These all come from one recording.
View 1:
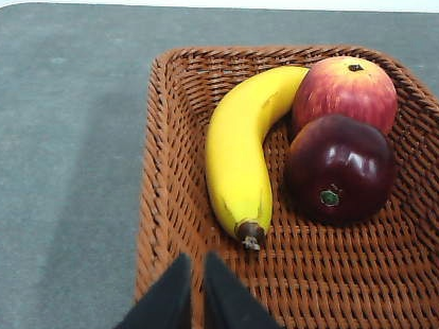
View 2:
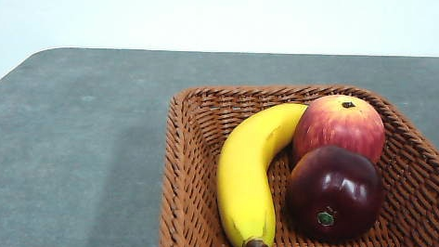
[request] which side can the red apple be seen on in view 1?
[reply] right
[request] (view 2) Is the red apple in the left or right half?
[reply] right
